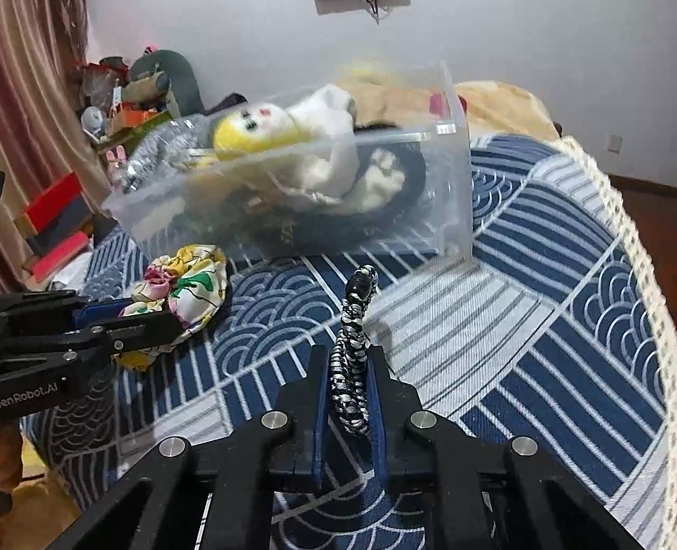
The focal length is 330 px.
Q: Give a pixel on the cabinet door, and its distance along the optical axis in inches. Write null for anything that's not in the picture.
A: null
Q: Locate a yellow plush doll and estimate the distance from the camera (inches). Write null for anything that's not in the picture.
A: (256, 128), 6 inches
